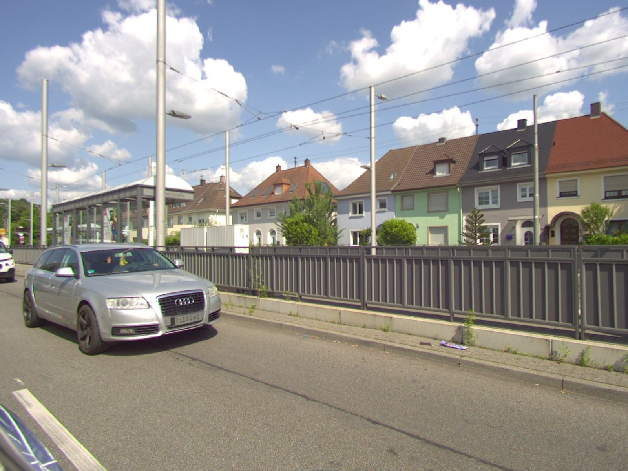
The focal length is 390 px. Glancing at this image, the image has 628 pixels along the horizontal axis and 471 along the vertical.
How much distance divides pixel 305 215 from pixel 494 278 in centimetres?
3260

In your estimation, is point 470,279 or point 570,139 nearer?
point 470,279

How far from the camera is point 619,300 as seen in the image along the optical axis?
3.78 m

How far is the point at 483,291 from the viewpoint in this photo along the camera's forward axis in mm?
4693

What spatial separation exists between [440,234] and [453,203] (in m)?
2.73

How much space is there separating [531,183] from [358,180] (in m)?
16.9

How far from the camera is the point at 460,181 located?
31277 mm

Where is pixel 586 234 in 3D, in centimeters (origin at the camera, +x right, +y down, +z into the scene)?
(1834, -7, 2567)

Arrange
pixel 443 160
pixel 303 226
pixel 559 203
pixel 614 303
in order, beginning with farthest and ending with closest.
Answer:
pixel 303 226 → pixel 443 160 → pixel 559 203 → pixel 614 303

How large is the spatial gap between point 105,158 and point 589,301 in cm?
2256

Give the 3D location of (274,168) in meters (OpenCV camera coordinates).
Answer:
(-5.23, -8.72, 52.87)

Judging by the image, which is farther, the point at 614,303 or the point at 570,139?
the point at 570,139

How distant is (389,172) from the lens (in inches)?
1520

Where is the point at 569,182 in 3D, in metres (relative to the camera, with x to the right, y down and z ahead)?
(17.81, -3.58, 26.63)

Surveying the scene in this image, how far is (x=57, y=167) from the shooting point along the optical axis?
768 inches

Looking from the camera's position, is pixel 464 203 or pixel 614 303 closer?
pixel 614 303

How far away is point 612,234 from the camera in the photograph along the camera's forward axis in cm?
2515

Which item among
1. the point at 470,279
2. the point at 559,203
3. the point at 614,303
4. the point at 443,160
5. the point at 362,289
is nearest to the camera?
the point at 614,303

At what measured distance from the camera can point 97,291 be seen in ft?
18.0

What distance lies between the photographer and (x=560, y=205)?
88.0 ft

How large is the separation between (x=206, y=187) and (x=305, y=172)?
21.9 m

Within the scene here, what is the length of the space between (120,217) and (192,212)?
45.9 m

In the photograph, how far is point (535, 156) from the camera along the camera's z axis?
967 inches
